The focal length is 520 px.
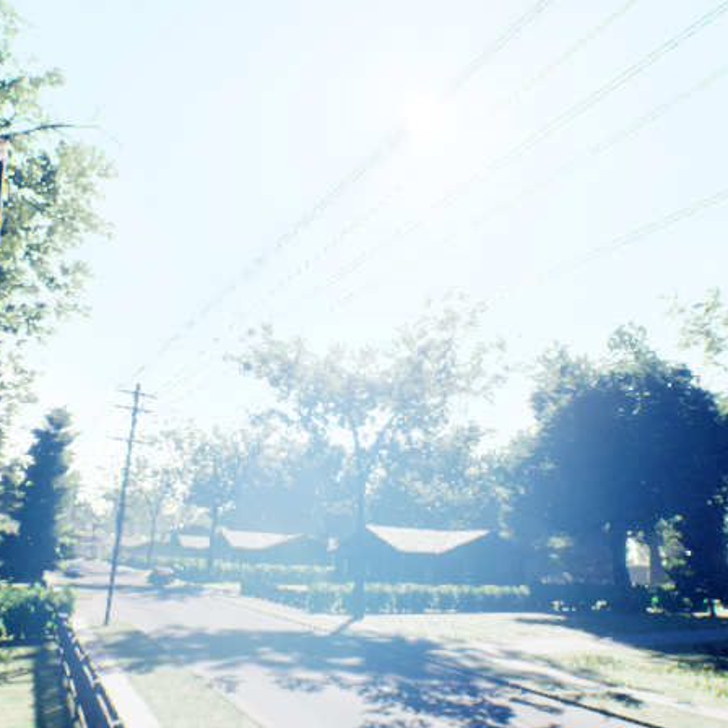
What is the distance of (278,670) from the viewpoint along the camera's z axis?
51.6 feet

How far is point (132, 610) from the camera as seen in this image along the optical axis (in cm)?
2869

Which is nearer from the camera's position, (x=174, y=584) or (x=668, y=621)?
(x=668, y=621)

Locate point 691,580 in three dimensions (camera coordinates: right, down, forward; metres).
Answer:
(29.49, 20.10, 48.70)

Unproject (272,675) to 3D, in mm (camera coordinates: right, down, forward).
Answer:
(-2879, 9724, 15032)

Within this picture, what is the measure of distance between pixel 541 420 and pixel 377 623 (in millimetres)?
23694

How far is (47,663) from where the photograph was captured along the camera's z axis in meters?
14.6

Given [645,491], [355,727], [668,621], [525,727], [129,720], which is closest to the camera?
[129,720]

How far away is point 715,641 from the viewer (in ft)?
97.5

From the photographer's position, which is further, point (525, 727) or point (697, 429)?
point (697, 429)

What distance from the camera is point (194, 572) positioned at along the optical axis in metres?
56.5

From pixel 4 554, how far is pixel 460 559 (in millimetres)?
39769

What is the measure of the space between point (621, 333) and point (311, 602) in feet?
119

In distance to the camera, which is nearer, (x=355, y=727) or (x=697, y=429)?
(x=355, y=727)

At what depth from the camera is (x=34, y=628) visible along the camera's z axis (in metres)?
18.3

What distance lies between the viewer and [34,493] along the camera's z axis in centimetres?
4229

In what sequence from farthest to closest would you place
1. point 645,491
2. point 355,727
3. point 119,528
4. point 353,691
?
1. point 645,491
2. point 119,528
3. point 353,691
4. point 355,727

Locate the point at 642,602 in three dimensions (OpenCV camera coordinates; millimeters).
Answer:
(25996, 22786, 49795)

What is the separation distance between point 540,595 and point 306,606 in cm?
2176

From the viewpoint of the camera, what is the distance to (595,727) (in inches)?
477

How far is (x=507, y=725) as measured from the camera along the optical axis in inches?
461

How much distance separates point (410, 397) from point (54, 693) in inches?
1096

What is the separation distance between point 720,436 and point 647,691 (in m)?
38.5
